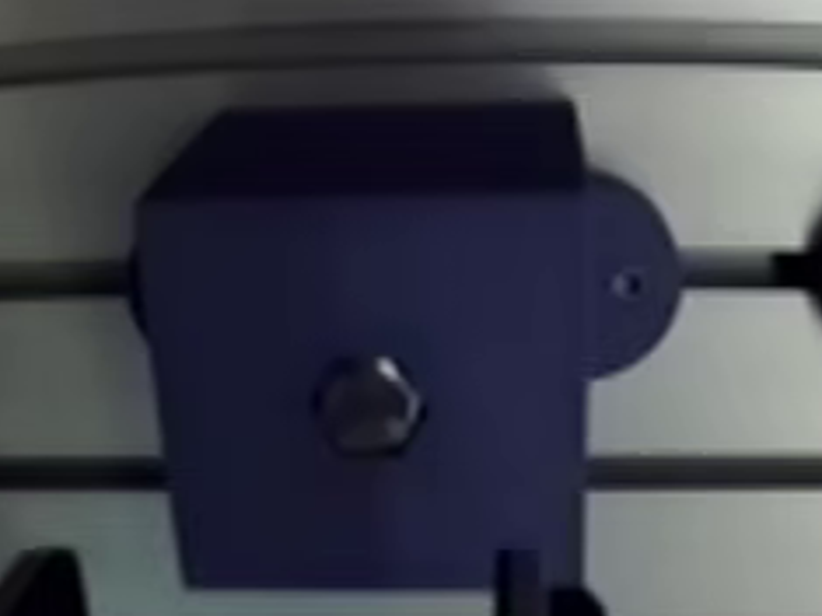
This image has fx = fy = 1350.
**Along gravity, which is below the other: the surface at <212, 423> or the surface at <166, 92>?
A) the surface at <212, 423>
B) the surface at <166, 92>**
B

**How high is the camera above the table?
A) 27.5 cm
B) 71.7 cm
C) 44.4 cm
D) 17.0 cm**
A

